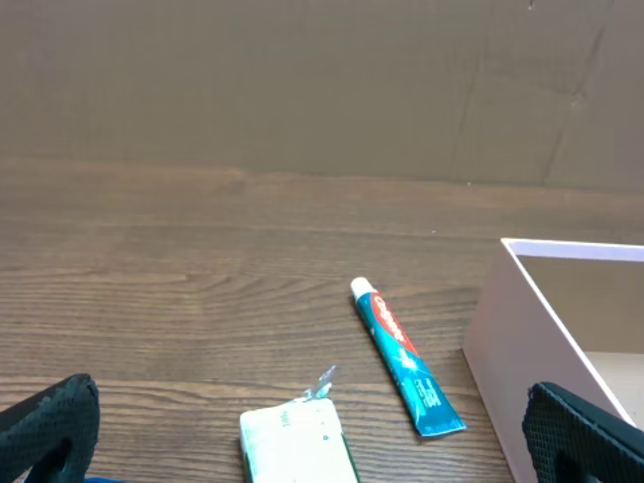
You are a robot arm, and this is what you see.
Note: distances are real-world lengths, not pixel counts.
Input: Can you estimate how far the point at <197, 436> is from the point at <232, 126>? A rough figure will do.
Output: 41 centimetres
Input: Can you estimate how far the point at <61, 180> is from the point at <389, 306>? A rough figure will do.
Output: 43 centimetres
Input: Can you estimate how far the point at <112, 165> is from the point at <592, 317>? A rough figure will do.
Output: 57 centimetres
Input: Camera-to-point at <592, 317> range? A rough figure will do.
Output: 32 centimetres
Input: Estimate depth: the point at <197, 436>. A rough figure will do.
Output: 26 centimetres
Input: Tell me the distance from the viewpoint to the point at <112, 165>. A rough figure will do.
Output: 58 centimetres
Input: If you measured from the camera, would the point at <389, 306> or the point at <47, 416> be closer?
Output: the point at <47, 416>
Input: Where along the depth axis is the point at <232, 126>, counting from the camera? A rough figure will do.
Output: 57 centimetres
